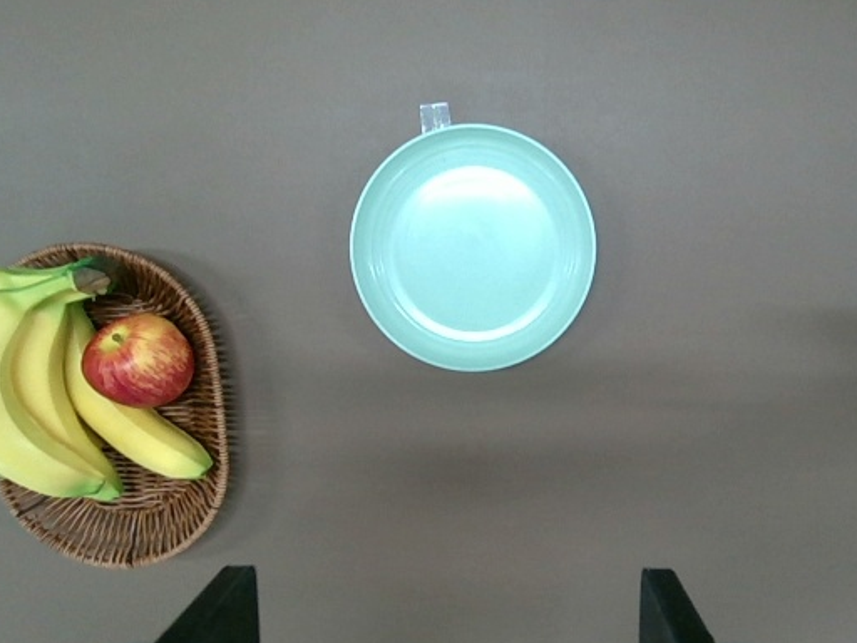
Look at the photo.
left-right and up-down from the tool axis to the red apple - left 10 inches, up 1 inch
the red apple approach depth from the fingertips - 13 inches
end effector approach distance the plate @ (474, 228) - 15 inches
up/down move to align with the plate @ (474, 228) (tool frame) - up 5 inches
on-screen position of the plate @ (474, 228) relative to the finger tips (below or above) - above
